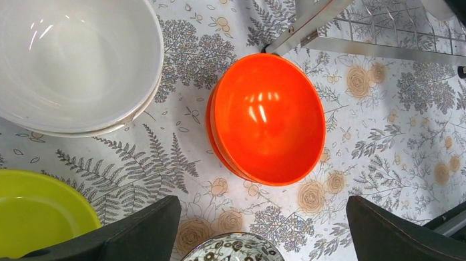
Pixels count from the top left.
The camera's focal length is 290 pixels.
**With the camera turning leftward, would whatever is at the centre of the current view leave the shot later or earlier than the lime-green bowl at (40, 214)?**
earlier

**Could the gripper sweep through the whole left half of the photo and hit the part of the lime-green bowl at (40, 214)?**
yes

